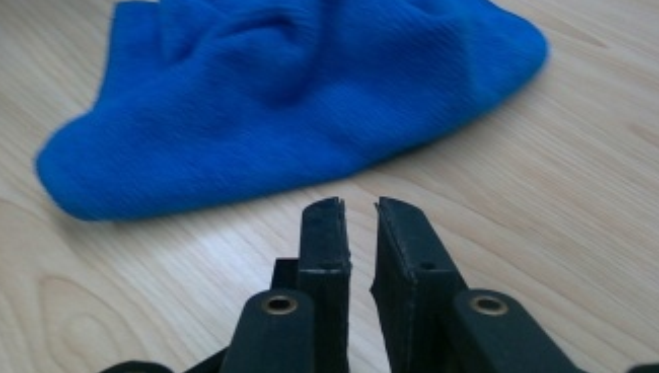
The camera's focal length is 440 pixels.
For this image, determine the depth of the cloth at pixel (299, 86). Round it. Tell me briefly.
7 inches or so.

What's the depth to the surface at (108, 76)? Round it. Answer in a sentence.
Its depth is about 8 inches.

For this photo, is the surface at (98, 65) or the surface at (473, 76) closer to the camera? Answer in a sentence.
The surface at (473, 76) is closer.

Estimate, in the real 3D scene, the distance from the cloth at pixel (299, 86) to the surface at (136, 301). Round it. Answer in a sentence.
That's roughly 4 inches.

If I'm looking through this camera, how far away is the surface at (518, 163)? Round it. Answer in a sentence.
It's 8 inches away.

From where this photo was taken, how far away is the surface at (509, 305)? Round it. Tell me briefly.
Estimated at 3 inches.

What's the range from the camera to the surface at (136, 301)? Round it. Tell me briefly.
6 inches or so.

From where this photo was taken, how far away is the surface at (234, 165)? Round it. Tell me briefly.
7 inches, roughly.

